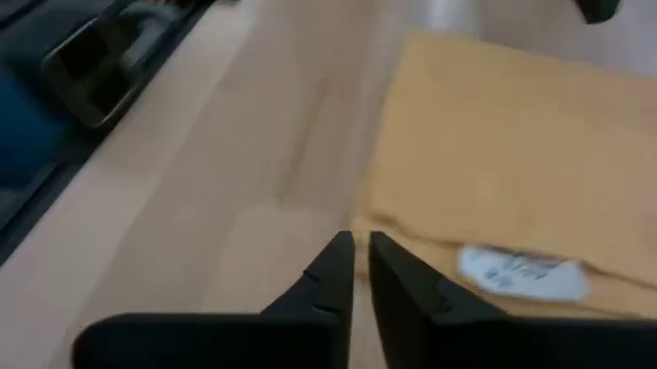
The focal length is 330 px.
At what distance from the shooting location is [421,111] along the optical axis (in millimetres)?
214

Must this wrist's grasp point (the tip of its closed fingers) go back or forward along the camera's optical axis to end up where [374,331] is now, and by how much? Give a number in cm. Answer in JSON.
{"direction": "forward", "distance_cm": 3.2}

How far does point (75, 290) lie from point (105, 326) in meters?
0.142

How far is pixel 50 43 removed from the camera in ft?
0.505

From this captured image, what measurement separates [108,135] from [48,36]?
0.054 metres

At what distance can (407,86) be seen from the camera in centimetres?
22.6

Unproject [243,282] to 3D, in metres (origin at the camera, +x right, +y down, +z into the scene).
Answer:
(-0.039, 0.043, 0.149)

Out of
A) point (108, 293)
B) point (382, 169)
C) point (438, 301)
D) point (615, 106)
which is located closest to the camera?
point (438, 301)

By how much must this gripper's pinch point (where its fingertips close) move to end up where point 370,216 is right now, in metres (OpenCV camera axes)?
(0.010, -0.003, 0.062)

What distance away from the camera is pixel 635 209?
0.603ft

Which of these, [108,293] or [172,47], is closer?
[108,293]

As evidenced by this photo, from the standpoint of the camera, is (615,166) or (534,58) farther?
(534,58)

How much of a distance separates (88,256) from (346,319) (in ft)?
0.474

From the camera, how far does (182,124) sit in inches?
7.82

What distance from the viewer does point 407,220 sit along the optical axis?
168 mm

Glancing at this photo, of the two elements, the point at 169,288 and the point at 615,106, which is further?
the point at 615,106

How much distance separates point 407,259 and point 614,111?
0.240 m

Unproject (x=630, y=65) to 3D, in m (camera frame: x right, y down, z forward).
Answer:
(0.236, -0.096, 0.260)

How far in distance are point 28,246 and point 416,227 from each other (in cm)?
18.3

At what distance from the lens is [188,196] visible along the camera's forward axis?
17.2 centimetres

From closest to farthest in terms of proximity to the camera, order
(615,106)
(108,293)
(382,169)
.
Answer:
(108,293)
(382,169)
(615,106)

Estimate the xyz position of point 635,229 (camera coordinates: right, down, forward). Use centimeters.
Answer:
(16.3, 2.2, 17.6)

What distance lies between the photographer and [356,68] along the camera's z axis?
9.33 inches

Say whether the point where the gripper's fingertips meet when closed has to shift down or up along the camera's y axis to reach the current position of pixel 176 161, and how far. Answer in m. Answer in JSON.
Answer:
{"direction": "up", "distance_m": 0.033}

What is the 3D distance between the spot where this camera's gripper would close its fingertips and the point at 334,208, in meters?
0.065

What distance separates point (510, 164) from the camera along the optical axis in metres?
0.194

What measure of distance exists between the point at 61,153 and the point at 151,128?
0.047 m
